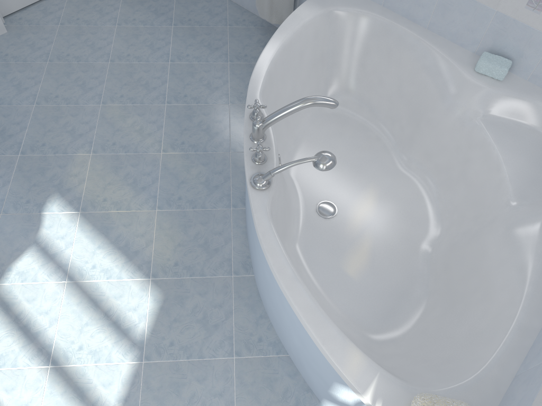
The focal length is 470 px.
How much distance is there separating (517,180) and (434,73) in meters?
0.63

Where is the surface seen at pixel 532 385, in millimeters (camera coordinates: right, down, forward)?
(638, 446, 1144)

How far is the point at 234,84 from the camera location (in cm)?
258

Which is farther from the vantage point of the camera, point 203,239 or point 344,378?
point 203,239

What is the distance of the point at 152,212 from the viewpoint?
6.85ft

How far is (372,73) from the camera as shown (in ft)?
7.79

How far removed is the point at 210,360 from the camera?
1.74 metres

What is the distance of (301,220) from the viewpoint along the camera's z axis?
6.82 feet

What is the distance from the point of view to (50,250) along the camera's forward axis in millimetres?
1956

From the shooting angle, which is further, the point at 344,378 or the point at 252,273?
the point at 252,273

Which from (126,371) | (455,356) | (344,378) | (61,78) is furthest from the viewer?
(61,78)

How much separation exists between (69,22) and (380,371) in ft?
8.61

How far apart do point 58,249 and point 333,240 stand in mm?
1162

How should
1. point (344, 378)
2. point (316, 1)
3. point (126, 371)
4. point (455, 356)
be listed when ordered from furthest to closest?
point (316, 1) → point (126, 371) → point (455, 356) → point (344, 378)

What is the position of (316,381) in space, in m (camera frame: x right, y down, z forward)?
(0.16, 0.61, 1.59)

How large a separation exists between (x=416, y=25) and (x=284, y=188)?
1.04 meters

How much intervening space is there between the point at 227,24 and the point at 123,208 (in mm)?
1422

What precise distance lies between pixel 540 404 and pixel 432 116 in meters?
1.41

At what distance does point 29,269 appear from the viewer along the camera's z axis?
1903 millimetres

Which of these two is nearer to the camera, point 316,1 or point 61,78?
point 316,1

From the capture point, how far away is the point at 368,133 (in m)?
2.39

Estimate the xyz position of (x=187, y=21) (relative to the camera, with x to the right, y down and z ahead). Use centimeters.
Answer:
(-51, -111, 287)

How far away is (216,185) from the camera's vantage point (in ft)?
7.17
